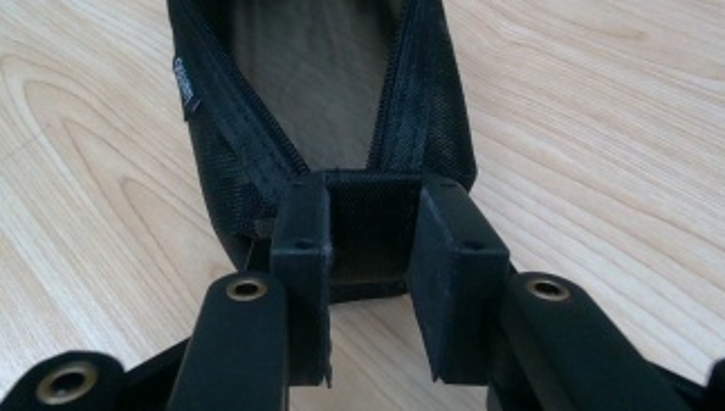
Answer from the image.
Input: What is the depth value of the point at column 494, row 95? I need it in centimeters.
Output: 22.3
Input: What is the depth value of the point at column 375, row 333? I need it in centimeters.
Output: 16.0
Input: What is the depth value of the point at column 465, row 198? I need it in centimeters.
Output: 9.3
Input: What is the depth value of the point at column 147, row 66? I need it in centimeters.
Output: 23.1
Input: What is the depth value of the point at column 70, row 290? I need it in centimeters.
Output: 16.5
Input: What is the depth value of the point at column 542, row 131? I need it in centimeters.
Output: 21.1
